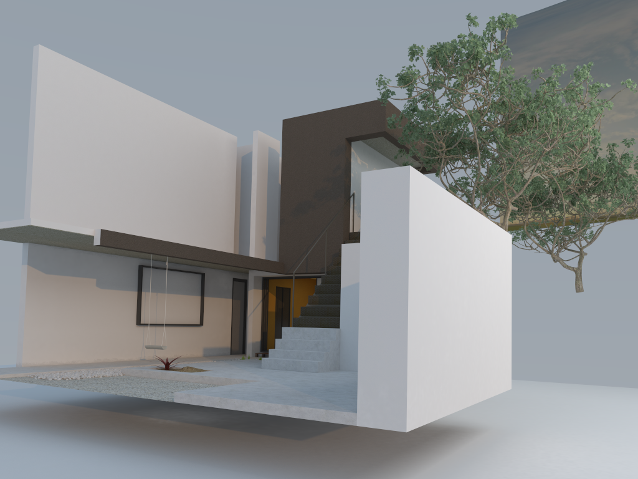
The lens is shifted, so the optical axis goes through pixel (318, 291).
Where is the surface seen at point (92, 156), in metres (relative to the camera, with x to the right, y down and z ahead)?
(-4.48, -2.66, 10.89)

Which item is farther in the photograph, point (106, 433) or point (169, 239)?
point (169, 239)

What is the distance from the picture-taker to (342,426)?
8414 mm

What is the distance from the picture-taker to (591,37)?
20755mm

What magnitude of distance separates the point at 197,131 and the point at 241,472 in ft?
32.3

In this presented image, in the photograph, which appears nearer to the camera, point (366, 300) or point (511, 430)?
point (366, 300)

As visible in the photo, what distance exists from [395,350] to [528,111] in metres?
6.09

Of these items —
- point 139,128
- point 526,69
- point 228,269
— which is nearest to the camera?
point 139,128

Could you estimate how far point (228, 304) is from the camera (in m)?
14.4

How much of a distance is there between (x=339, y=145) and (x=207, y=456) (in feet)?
27.0

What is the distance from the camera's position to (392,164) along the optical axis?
14.7 meters

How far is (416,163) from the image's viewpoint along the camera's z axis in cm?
1482

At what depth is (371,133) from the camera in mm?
12131

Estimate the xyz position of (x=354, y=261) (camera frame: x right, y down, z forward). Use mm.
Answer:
(632, -527, 9707)

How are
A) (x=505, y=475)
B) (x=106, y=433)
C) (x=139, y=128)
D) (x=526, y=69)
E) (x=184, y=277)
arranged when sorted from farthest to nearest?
(x=526, y=69) → (x=184, y=277) → (x=139, y=128) → (x=106, y=433) → (x=505, y=475)

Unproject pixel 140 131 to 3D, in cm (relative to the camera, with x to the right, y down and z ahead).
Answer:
(-387, -346, 1192)

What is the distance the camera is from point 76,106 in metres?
10.6

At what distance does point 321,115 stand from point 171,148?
11.7 ft

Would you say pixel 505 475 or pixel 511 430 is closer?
pixel 505 475

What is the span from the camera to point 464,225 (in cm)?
635

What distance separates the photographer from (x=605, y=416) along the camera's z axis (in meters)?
9.96

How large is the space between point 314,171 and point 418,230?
8096 mm

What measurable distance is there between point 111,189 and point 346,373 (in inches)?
244
